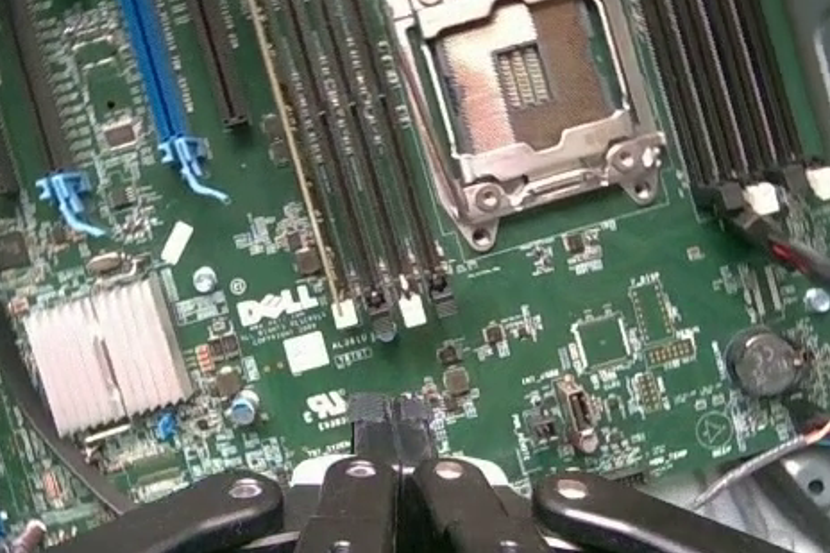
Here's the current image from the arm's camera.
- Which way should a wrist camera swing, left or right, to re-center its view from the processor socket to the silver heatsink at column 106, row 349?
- left
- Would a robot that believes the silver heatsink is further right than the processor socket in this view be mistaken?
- yes
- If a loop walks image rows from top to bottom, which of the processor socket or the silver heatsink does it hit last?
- the silver heatsink
